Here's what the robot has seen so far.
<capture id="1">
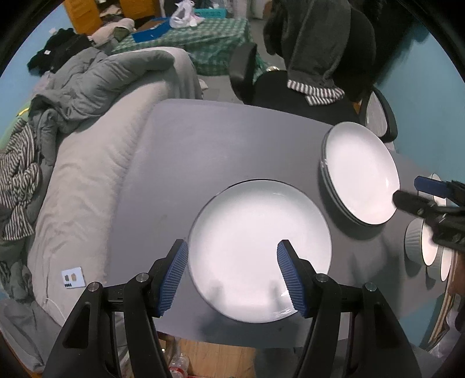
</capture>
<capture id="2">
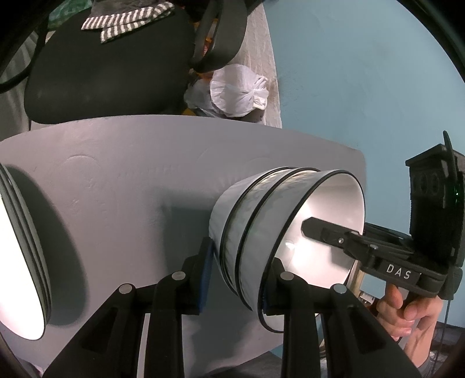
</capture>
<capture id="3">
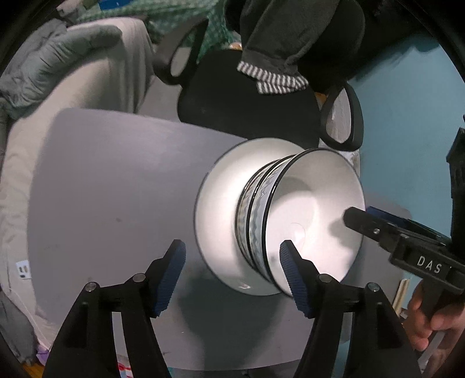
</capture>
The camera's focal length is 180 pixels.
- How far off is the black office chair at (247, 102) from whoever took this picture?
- 467 mm
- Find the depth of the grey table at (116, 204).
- 174 mm
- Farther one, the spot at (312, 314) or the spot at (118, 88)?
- The spot at (118, 88)
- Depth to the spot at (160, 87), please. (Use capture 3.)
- 841 mm
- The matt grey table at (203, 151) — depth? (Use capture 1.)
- 239 mm
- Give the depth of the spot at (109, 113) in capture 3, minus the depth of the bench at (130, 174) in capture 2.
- 60 mm
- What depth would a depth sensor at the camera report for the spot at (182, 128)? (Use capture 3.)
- 201 mm
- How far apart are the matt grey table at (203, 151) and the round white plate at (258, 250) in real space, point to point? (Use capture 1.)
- 147 mm
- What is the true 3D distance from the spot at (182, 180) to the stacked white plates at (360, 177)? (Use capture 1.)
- 262 mm
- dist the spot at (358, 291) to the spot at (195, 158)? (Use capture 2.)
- 472 mm
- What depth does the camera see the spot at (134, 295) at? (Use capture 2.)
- 61 mm
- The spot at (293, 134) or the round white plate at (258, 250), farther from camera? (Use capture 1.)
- The spot at (293, 134)
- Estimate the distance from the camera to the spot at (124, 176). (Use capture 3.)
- 179 mm
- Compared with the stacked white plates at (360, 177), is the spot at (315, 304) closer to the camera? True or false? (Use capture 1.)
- True
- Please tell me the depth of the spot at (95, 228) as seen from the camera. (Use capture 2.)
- 104 mm
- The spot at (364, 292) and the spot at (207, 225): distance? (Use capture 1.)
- 159 mm
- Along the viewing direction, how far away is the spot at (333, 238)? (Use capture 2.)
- 122 mm
